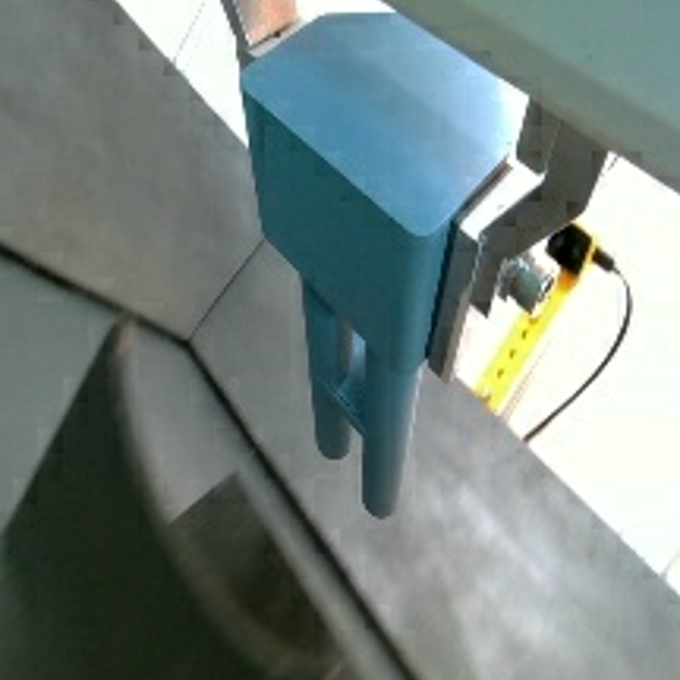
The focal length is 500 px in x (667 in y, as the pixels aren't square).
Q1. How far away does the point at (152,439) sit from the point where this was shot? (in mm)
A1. That's 309 millimeters.

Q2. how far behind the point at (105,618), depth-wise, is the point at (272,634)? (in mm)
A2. Estimated 67 millimeters.

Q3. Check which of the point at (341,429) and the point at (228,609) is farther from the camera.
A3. The point at (341,429), it's more distant.

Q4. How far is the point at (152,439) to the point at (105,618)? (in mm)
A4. Around 168 millimeters.

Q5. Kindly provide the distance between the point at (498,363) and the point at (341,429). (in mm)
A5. Looks like 368 millimeters.

